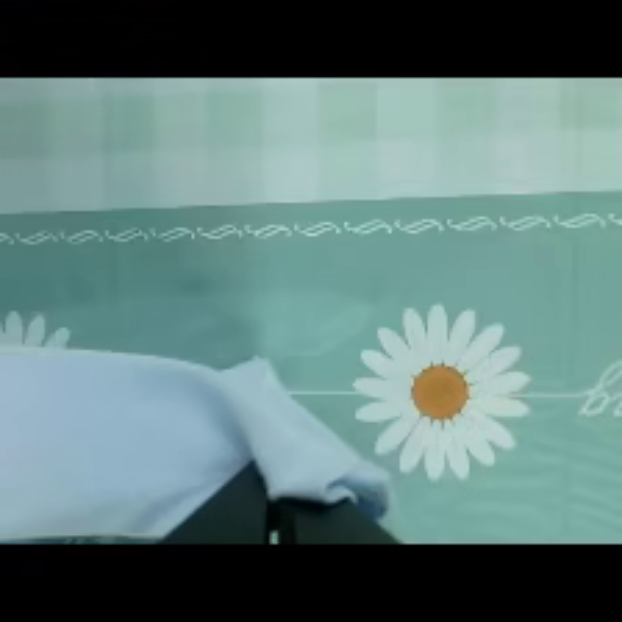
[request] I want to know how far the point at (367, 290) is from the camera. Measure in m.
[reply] Roughly 0.449 m
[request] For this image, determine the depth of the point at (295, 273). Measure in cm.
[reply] Roughly 45.5 cm
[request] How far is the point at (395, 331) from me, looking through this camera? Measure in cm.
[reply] Roughly 44.8 cm
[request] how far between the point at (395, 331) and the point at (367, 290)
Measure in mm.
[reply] Roughly 35 mm
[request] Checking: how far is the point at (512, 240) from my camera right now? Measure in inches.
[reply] Roughly 17.2 in
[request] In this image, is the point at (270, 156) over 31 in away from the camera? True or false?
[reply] False
